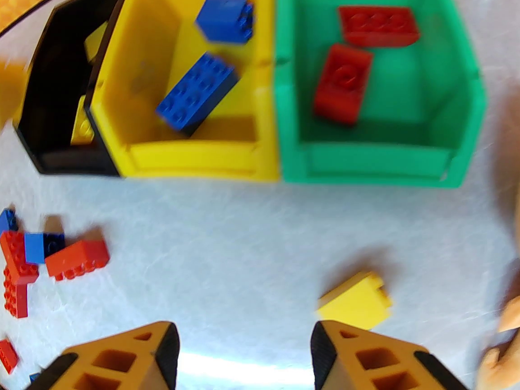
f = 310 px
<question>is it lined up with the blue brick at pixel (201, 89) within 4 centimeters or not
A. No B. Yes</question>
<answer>A. No</answer>
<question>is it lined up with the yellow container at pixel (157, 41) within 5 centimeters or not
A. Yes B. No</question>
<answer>B. No</answer>
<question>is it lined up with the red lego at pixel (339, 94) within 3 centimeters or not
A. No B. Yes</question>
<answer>A. No</answer>
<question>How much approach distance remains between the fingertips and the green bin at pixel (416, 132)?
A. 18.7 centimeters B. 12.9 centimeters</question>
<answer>B. 12.9 centimeters</answer>
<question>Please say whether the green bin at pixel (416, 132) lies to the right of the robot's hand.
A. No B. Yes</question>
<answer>B. Yes</answer>
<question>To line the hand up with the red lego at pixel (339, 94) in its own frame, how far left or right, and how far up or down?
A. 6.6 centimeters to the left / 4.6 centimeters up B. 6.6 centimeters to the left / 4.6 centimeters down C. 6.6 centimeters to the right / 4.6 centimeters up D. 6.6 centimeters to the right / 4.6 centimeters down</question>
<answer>C. 6.6 centimeters to the right / 4.6 centimeters up</answer>
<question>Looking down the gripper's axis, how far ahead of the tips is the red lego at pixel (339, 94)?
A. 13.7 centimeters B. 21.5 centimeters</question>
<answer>A. 13.7 centimeters</answer>
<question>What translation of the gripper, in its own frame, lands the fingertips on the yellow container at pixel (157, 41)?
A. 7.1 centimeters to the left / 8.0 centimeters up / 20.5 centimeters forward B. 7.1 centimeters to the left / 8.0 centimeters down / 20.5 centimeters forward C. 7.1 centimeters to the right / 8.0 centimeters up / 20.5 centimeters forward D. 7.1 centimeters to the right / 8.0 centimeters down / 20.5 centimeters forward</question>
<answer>A. 7.1 centimeters to the left / 8.0 centimeters up / 20.5 centimeters forward</answer>
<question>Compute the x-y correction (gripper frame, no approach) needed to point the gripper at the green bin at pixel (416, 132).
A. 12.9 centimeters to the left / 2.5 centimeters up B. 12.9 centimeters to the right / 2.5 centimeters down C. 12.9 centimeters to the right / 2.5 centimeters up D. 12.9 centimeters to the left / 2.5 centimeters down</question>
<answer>C. 12.9 centimeters to the right / 2.5 centimeters up</answer>
